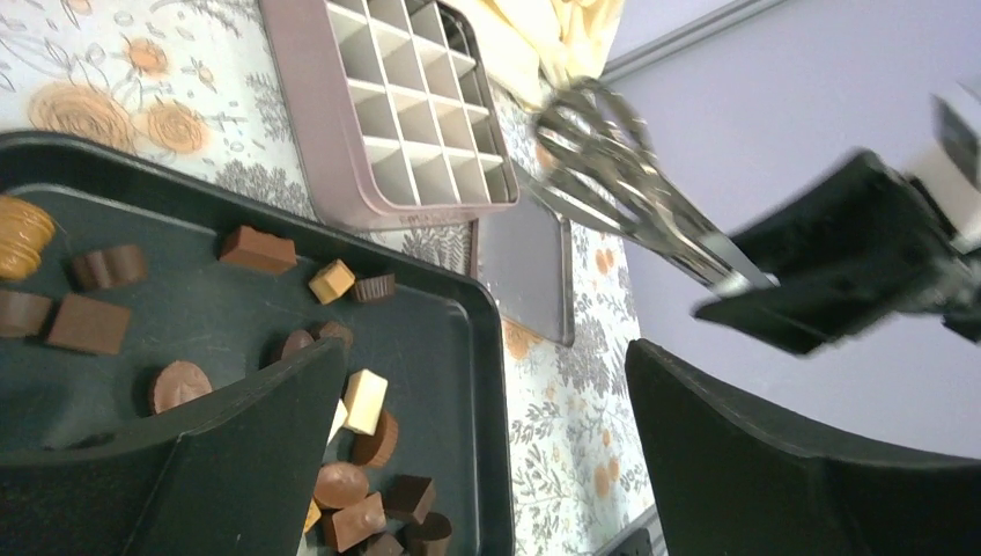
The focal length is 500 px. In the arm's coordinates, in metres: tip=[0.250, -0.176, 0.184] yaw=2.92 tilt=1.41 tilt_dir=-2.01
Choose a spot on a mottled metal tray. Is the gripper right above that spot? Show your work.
Mottled metal tray: pixel (522, 236)
Going straight down, the gripper lands at: (201, 409)
Gap right in the picture: about 0.290 m
Gap up in the picture: about 0.232 m
Picture right, in the arm's axes = (cos(yaw), sin(yaw)) = (cos(2.92), sin(2.92)) = (-0.976, 0.220)
Picture up, in the arm's axes = (-sin(yaw), cos(yaw)) = (-0.220, -0.976)
Move = gap right * picture right + gap up * picture up = 0.290 * (-0.976, 0.220) + 0.232 * (-0.220, -0.976) = (-0.334, -0.163) m
New position = tip + move = (0.250, -0.176) + (-0.334, -0.163) = (-0.084, -0.339) m
Length of the move = sqrt((-0.334)^2 + (-0.163)^2) = 0.372 m
Lined up (within 0.02 m)? 0.372 >= 0.02, so no
